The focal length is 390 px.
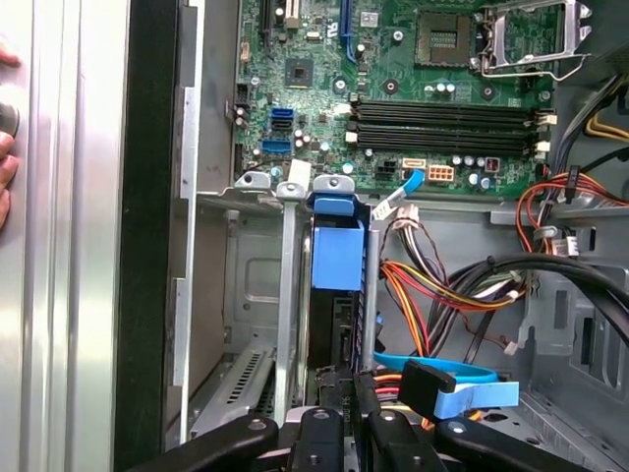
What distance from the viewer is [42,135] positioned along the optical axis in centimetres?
32.7

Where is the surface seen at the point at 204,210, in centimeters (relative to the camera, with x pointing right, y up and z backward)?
(-7.1, 1.9, -25.2)

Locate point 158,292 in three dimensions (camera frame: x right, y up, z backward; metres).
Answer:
(-0.061, -0.020, -0.152)

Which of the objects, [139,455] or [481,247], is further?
[481,247]

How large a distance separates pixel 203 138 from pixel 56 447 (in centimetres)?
30.2

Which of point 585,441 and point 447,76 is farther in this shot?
point 447,76

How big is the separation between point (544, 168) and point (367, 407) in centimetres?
25.3

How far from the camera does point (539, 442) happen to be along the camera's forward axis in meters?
0.22

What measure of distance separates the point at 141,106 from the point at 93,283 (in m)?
0.23

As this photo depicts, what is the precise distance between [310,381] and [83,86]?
0.31m

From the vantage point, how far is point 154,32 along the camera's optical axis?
14.9 centimetres

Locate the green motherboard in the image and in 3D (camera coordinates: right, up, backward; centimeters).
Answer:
[393, 88], at (6.2, 11.8, -30.1)

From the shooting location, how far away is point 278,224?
0.32 m

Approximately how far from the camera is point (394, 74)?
301 mm

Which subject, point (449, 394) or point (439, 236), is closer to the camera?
point (449, 394)

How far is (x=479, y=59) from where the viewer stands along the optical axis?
0.30 metres

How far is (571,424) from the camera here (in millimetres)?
252

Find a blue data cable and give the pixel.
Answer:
[447, 386]

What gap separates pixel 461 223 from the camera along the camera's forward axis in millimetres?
313
